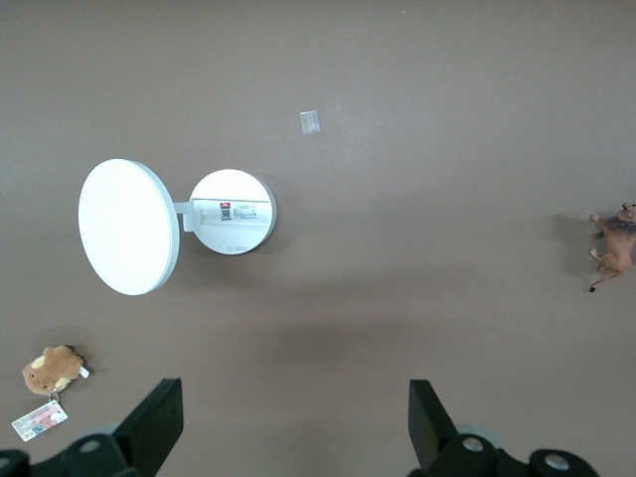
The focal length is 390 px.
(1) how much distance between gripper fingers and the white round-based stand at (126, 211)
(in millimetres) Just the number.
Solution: 238
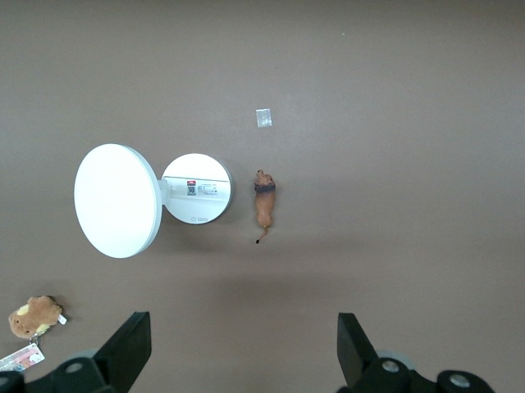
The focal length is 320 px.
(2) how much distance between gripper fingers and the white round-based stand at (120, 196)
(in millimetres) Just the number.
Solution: 214
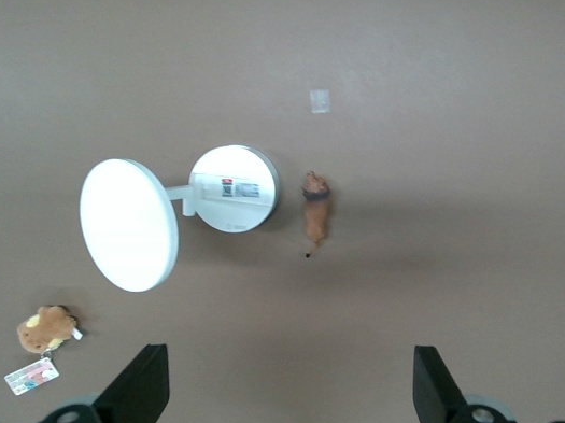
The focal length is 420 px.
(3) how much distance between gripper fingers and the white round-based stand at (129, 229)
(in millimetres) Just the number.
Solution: 248
